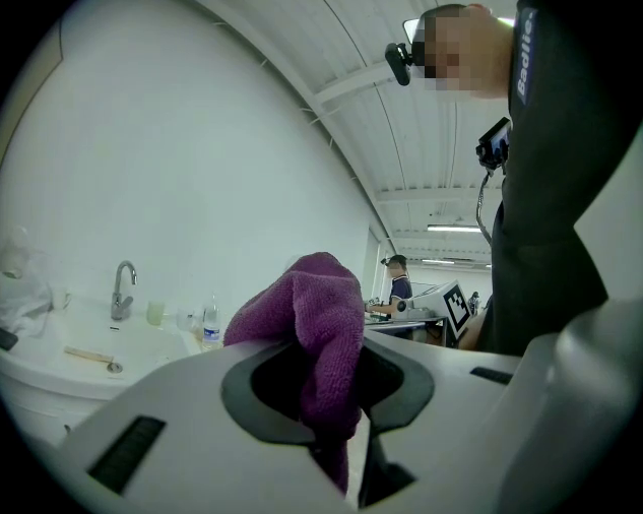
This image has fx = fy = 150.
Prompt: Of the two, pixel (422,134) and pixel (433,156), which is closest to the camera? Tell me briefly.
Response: Looking at pixel (422,134) and pixel (433,156), the camera sits closer to pixel (422,134).

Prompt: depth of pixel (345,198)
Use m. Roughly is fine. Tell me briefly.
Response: From the viewpoint of this photo, pixel (345,198) is 2.0 metres away.

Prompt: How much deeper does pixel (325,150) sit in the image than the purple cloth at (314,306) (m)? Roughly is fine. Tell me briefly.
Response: The range offset of pixel (325,150) beyond the purple cloth at (314,306) is 1.4 metres.

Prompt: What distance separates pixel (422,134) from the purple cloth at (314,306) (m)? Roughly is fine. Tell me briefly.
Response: A string stretched from pixel (422,134) to the purple cloth at (314,306) would measure 2.1 metres.

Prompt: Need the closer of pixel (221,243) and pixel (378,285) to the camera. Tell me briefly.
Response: Of pixel (221,243) and pixel (378,285), the one in front from the camera's view is pixel (221,243).

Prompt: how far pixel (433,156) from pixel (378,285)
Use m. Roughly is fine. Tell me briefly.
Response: In the real scene, pixel (433,156) and pixel (378,285) are separated by 3.3 metres, point to point.

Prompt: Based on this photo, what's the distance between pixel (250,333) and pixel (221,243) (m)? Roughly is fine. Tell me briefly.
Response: The 3D distance between pixel (250,333) and pixel (221,243) comes to 0.9 metres.

